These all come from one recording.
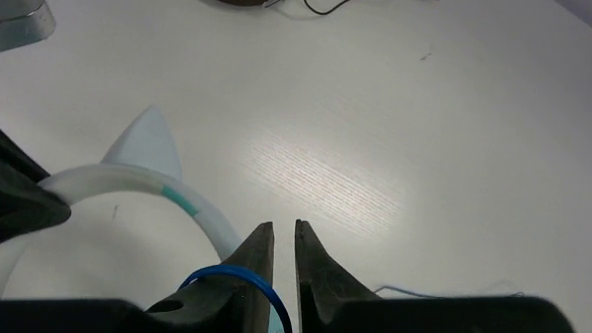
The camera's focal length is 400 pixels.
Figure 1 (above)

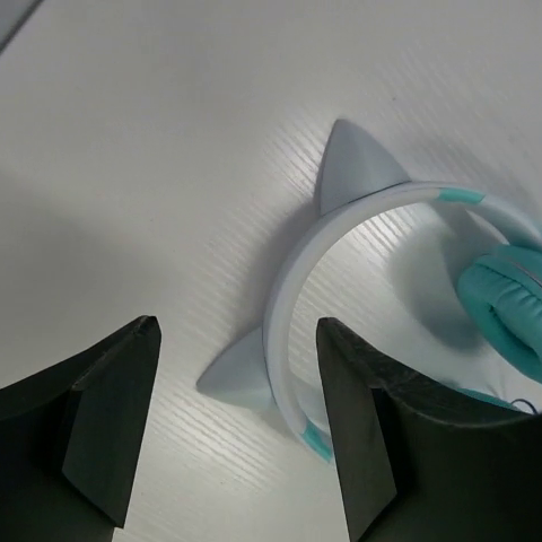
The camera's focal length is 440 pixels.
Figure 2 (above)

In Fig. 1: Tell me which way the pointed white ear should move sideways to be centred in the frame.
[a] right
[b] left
[a]

